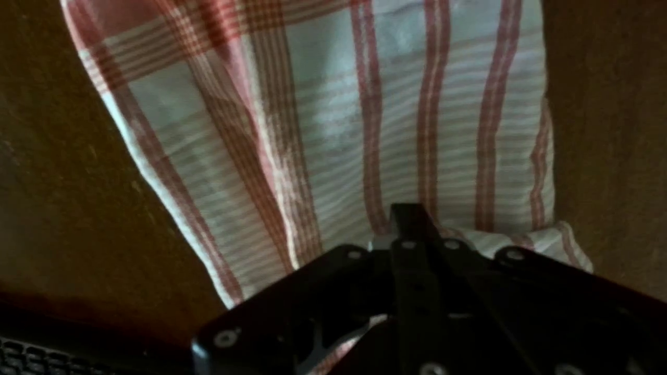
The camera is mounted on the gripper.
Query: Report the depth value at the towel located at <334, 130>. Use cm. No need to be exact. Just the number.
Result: 17
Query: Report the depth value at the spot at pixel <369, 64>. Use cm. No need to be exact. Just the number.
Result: 16
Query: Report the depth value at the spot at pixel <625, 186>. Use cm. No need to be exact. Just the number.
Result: 24
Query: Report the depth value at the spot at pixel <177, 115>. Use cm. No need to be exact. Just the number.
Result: 19
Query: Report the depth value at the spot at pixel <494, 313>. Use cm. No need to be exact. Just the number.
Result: 9
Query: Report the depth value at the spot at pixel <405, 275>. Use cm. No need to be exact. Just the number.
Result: 10
